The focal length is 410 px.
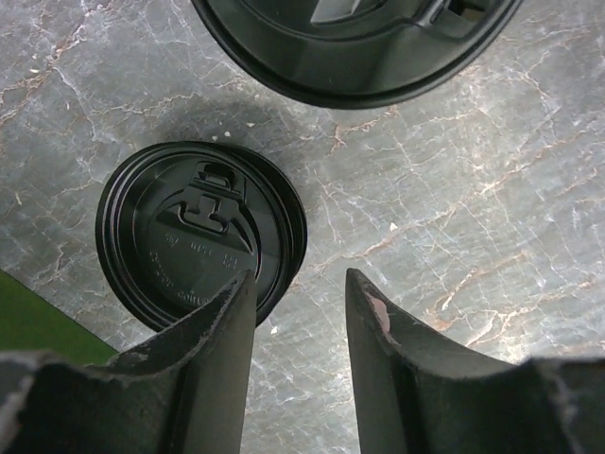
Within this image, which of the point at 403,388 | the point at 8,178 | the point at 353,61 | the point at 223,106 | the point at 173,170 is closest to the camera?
the point at 403,388

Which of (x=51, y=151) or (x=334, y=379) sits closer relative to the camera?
(x=51, y=151)

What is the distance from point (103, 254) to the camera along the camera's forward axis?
191 mm

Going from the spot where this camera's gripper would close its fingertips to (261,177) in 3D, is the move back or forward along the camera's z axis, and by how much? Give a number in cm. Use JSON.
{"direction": "forward", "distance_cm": 3.4}

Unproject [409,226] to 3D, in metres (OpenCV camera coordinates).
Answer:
(0.061, 0.000, 0.230)

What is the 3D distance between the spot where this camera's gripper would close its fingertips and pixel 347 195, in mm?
88

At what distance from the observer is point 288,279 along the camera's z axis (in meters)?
0.198

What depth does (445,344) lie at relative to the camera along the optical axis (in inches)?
3.23

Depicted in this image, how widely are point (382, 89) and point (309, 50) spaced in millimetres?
20

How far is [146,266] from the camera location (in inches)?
7.98

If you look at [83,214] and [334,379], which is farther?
[334,379]

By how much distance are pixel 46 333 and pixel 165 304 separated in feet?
0.389

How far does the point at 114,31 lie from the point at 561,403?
0.742 ft

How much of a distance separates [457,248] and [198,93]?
0.164 meters

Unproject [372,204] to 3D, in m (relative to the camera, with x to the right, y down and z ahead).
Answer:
(0.039, -0.012, 0.226)

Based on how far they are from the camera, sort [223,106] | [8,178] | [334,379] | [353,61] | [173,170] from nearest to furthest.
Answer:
[353,61], [173,170], [223,106], [8,178], [334,379]

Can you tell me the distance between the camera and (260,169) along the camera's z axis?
0.606ft

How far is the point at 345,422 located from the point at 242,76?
254 millimetres

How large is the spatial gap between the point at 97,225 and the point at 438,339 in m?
0.163

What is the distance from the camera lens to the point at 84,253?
10.10 inches

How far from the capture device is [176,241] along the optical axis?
0.642ft

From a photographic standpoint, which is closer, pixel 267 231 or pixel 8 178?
pixel 267 231

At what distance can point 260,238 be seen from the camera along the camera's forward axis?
18.7 centimetres

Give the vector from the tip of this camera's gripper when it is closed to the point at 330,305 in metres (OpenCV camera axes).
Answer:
(0.019, 0.030, 0.110)

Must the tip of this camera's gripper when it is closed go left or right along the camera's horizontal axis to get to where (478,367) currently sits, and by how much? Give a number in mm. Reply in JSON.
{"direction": "right", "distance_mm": 29}

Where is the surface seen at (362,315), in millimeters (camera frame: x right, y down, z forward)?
(15, 22, 101)

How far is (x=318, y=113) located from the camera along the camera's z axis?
0.207m
